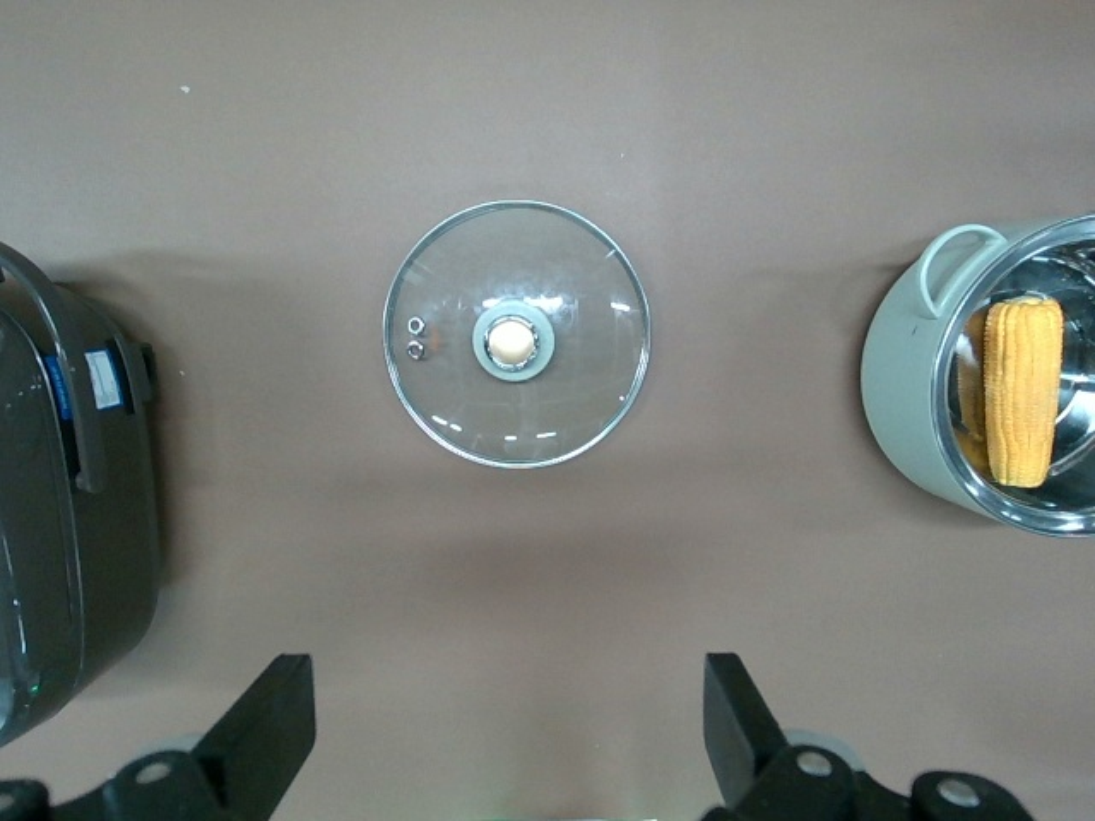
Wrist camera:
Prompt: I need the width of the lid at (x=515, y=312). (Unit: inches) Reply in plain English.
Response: To fit around the lid at (x=515, y=312), the fingers should spread 9.3 in.

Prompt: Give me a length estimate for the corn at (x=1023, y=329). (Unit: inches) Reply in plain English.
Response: Taking its longest dimension, the corn at (x=1023, y=329) measures about 5.7 in.

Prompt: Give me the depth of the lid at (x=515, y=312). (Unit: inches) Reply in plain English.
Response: The estimated depth of the lid at (x=515, y=312) from the camera is 22.6 in.

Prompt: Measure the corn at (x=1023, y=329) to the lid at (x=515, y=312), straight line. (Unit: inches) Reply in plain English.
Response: The estimated distance from the lid at (x=515, y=312) to the corn at (x=1023, y=329) is 15.5 in.

